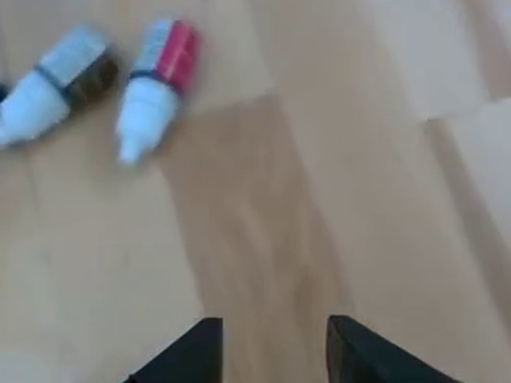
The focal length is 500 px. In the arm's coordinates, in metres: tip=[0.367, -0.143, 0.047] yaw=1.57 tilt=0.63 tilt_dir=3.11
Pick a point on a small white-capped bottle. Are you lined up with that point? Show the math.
Small white-capped bottle: at (161, 73)
Going straight down, the gripper lands at: (262, 359)
Gap right in the picture ≈ -0.031 m
Gap up in the picture ≈ 0.086 m
Picture right, in the arm's axes = (cos(yaw), sin(yaw)) = (cos(1.57), sin(1.57)) = (0.001, 1.000)
Picture up, in the arm's axes = (-sin(yaw), cos(yaw)) = (-1.000, 0.001)
Move = gap right × picture right + gap up × picture up = -0.031 × (0.001, 1.000) + 0.086 × (-1.000, 0.001) = (-0.086, -0.031) m
Goal = tip + move = (0.367, -0.143) + (-0.086, -0.031) = (0.281, -0.174) m
Distance to move = √((-0.086)² + (-0.031)²) = 0.091 m
Lined up (within 0.02 m)? 0.091 ≥ 0.02, so no
